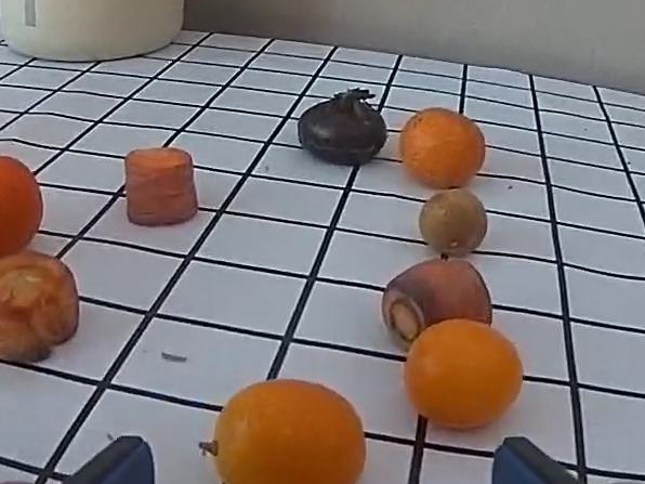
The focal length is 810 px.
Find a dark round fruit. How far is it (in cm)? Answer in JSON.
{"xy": [342, 129], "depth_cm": 38.5}
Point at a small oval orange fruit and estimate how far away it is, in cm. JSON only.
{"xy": [290, 445], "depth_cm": 18.5}
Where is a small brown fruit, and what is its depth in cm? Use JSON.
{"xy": [452, 221], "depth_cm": 31.0}
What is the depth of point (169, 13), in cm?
53.3
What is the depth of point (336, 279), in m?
0.300
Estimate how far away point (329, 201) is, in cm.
35.8
